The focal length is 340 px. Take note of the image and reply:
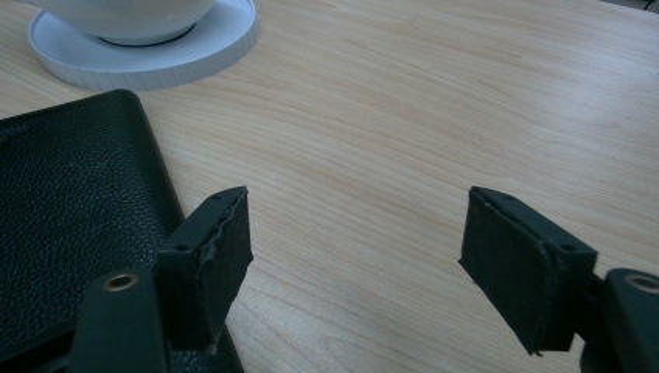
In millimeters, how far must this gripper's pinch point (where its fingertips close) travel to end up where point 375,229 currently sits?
61

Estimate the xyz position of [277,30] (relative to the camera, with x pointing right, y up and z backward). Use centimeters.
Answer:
(-4.5, 13.5, -29.2)

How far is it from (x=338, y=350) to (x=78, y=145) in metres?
0.16

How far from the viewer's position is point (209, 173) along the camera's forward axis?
0.611 ft

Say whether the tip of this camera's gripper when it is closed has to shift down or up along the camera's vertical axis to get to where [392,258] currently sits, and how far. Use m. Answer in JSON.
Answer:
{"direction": "down", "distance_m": 0.028}

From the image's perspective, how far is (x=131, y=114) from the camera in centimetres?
18.7

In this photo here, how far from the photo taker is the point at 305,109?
22.5cm

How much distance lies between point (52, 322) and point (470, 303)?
0.528 feet

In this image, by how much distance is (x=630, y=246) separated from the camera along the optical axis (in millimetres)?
171

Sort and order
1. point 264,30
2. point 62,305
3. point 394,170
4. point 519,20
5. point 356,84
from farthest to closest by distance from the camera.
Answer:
point 519,20
point 264,30
point 356,84
point 394,170
point 62,305

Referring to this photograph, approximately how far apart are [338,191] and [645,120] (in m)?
0.23

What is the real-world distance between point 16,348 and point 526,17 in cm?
43.7

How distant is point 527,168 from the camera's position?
20.2cm

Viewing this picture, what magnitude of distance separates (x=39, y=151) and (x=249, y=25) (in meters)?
0.17

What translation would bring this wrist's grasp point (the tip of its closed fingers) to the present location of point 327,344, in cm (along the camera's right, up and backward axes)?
(-1.0, -5.6, -2.2)

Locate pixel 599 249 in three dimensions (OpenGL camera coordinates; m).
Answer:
(0.136, -0.032, -0.169)

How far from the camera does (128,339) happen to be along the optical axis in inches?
1.99

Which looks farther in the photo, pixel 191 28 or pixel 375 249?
pixel 191 28

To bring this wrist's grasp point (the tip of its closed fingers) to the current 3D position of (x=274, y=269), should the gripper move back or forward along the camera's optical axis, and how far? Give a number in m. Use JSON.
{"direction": "forward", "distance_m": 0.040}

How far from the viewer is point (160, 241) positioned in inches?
5.41

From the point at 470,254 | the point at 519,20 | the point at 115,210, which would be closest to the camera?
the point at 470,254

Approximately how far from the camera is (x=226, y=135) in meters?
0.21

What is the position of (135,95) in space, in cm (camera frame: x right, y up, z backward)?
(-11.7, 5.5, -20.4)

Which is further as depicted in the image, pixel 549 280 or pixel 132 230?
pixel 132 230

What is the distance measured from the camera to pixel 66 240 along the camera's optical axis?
0.14 metres

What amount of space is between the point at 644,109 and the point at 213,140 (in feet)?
1.00
